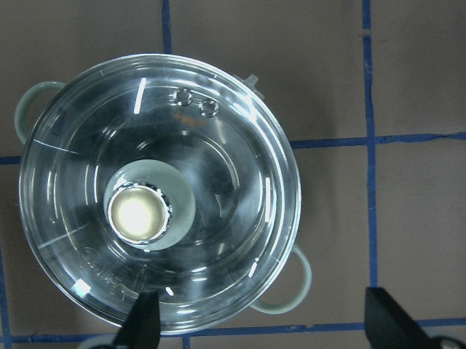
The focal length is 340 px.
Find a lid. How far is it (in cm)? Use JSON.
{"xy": [159, 179], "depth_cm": 24.1}
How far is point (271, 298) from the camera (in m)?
0.43
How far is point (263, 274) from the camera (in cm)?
30.3
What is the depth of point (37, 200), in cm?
29.5
